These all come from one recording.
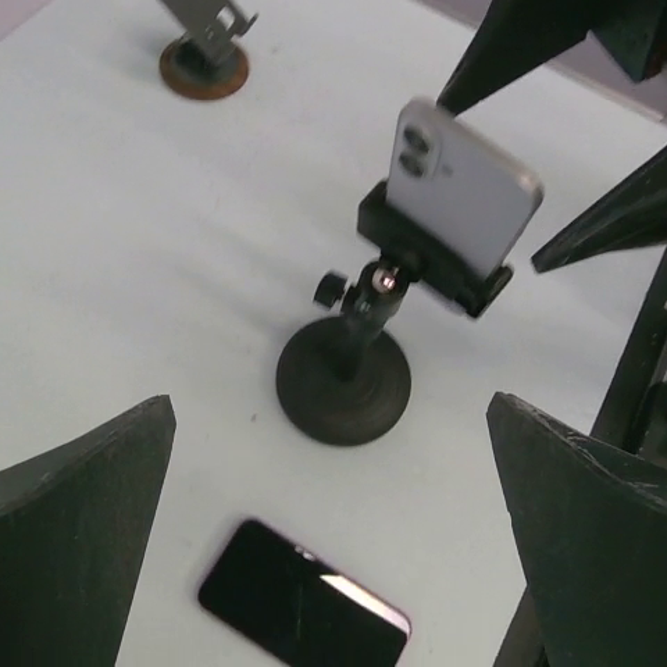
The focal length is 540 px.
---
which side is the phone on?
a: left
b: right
b
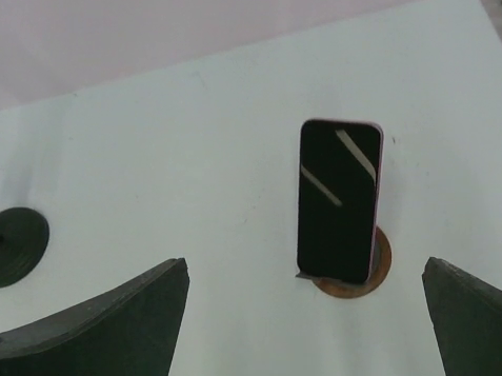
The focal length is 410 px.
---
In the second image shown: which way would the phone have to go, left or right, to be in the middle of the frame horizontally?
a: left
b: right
a
